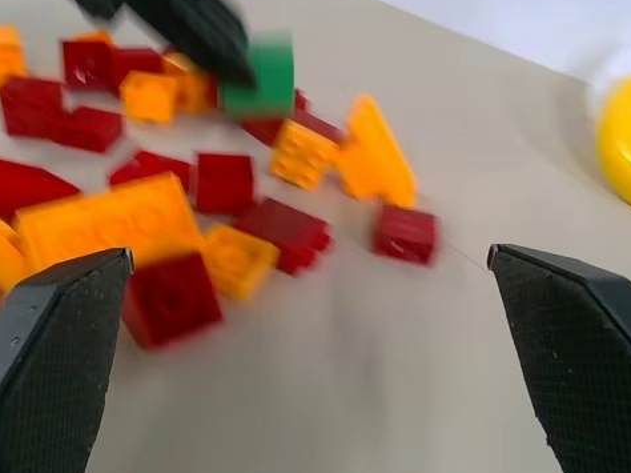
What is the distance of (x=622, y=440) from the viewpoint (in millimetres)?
68

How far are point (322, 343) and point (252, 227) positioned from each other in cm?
6.1

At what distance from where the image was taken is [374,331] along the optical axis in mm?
228

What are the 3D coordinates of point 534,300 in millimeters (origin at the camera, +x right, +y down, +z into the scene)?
(37, 11, 90)

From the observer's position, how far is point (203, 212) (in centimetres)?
25.0

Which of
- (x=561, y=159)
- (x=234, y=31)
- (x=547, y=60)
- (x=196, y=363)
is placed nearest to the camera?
(x=196, y=363)

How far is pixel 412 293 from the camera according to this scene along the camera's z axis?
0.827 feet

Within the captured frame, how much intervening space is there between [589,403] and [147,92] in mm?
280

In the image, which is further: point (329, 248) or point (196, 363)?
point (329, 248)

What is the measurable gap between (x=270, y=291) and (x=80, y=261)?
0.148 meters

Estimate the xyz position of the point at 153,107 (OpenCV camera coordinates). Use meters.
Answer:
(-0.095, -0.076, 0.301)

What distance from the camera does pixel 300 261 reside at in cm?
23.5

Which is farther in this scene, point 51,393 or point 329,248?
point 329,248

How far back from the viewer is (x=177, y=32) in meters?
0.237

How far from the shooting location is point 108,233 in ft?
0.593

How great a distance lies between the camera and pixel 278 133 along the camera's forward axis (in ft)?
0.972

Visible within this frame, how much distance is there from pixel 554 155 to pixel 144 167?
31.6 cm

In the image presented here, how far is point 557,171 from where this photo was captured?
389 mm

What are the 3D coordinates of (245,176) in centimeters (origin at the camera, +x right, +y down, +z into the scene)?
(-3.4, -2.9, 25.4)

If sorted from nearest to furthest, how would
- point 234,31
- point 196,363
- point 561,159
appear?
1. point 196,363
2. point 234,31
3. point 561,159

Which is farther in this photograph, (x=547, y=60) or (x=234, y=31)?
(x=547, y=60)

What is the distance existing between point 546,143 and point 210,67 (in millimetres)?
291

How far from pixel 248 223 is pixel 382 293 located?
71mm
